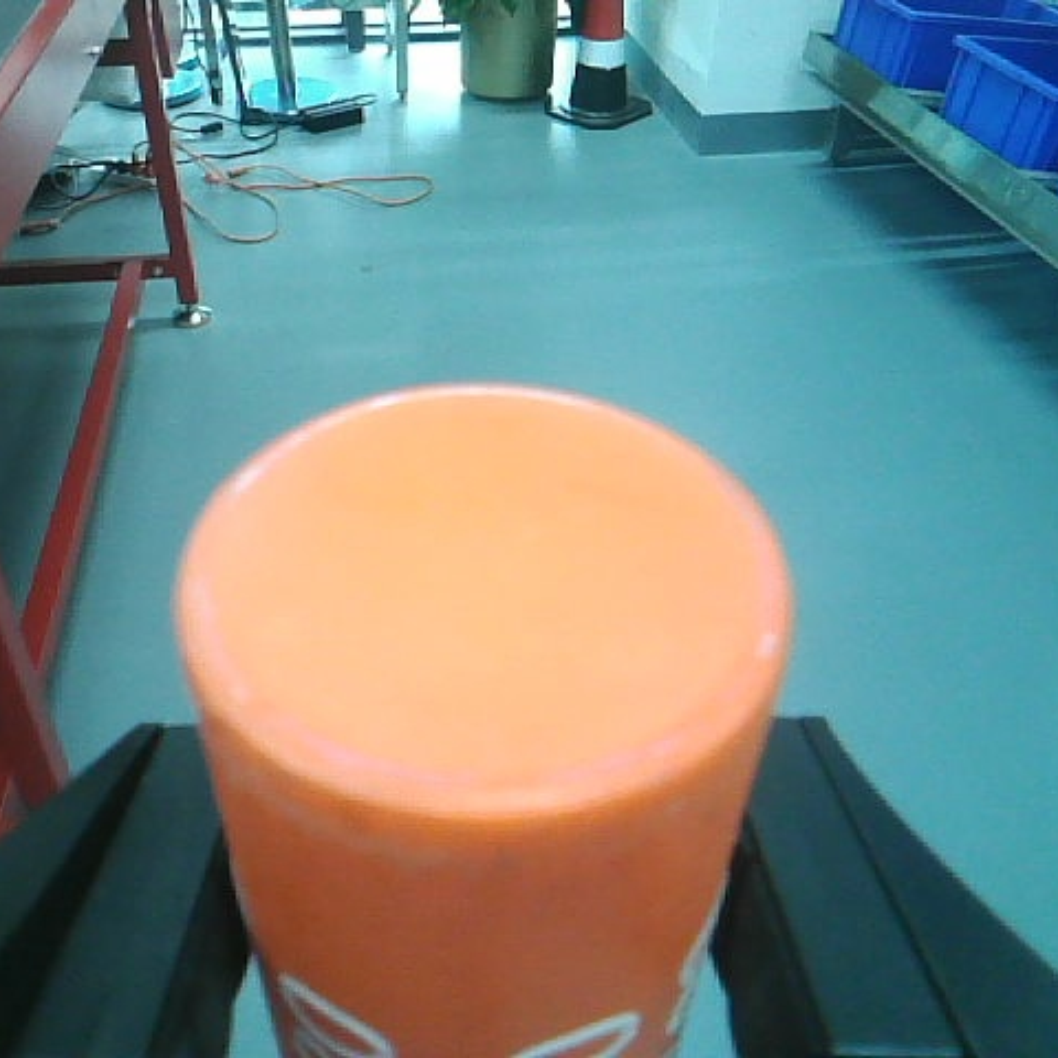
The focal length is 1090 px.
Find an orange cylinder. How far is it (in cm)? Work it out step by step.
Position in the image: (483, 616)
Edges: (203, 721), (768, 721)
Size in pixels = 768 − 203 = 565 px
Real size ≈ 4.2 cm
Distance from the camera = focal length × real size ÷ size in pixels = 1090 × 4.2 ÷ 565 = 8.1 cm
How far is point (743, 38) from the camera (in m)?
2.888
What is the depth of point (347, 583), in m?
0.089
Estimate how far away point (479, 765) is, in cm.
7.4
